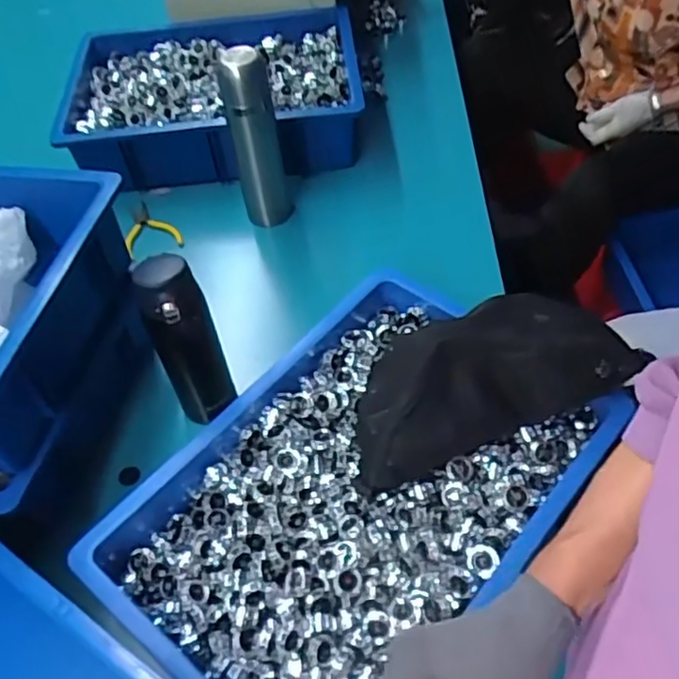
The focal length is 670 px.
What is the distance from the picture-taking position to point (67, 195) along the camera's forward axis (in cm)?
68.6

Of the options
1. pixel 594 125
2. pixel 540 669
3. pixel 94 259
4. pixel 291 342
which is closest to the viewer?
pixel 540 669

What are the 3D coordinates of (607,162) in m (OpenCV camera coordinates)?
(0.469, -0.310, 1.167)

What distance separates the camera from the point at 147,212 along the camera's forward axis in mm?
1000

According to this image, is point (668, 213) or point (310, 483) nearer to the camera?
point (310, 483)

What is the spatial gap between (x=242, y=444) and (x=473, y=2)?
1.223 meters

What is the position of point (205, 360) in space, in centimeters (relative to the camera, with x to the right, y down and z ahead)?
(-14.1, 2.2, 70.4)

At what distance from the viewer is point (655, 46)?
1095 mm

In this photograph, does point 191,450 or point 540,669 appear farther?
point 191,450

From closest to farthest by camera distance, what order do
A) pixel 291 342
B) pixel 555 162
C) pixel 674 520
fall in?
pixel 674 520 → pixel 291 342 → pixel 555 162

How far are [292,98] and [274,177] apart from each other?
0.684ft

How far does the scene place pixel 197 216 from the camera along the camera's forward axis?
1.025 m

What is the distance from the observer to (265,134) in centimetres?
83.5

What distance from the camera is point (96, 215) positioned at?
0.608m

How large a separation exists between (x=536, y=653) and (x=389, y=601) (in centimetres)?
19.0

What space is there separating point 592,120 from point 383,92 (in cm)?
37.0

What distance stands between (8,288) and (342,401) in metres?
0.356

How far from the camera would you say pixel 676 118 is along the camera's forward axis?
44.93 inches

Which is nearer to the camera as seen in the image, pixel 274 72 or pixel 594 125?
pixel 274 72

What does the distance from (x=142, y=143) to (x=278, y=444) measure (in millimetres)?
485

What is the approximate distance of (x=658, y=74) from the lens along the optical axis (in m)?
1.118

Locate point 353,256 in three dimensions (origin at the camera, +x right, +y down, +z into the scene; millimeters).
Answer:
(26, -160, 1281)

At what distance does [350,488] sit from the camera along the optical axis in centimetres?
64.4
